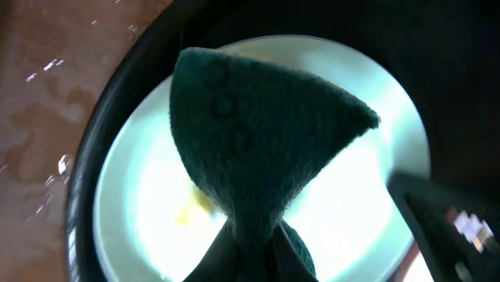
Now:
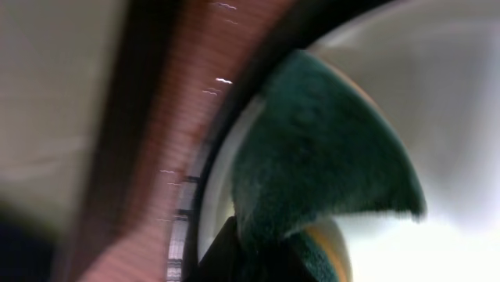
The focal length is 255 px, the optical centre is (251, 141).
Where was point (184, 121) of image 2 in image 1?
[5, 101]
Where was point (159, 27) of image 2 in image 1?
out of view
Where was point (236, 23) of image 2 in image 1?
[49, 10]
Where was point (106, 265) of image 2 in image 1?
out of view
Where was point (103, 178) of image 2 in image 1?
out of view
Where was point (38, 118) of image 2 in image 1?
out of view
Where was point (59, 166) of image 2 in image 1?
out of view
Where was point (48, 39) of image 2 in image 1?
out of view
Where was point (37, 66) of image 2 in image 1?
out of view
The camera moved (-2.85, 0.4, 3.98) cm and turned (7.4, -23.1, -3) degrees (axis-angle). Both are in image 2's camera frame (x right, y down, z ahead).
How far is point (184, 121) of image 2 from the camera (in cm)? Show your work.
Match in image 1: (5, 101)
Lens distortion: small
Without the rotation = (5, 101) rotated by (-7.4, 23.1, 3) degrees = (156, 132)
Disparity in x = 156 - 184 = -28 px
Pixels from centre = 156 - 251 = -95 px
Depth = (focal length * move right - pixels from centre * move ahead) / disparity = (255 * (-2.85) - (-95) * 3.98) / (-28) = (-726.75 - (-378.1)) / (-28) = -348.65 / (-28) = 12.5 cm
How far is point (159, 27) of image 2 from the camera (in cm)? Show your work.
Match in image 1: out of view, so can't triangulate
Depth by eye ~ 10.9 cm
